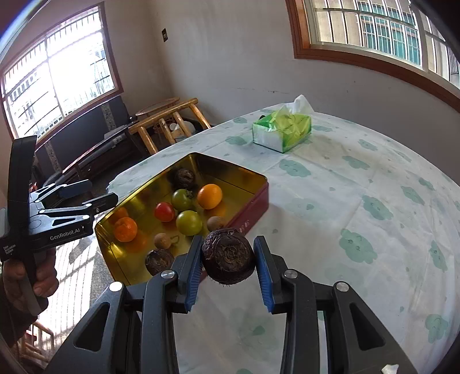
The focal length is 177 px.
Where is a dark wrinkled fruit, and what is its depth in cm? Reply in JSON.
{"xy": [228, 259], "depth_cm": 9.8}
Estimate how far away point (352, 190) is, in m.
0.256
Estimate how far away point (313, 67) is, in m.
0.705
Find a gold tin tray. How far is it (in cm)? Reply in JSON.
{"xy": [230, 168], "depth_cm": 28.6}
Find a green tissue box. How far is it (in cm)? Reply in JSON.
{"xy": [283, 131], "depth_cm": 34.6}
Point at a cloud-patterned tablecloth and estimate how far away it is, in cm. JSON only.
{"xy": [359, 207], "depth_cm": 22.8}
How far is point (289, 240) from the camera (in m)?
0.216
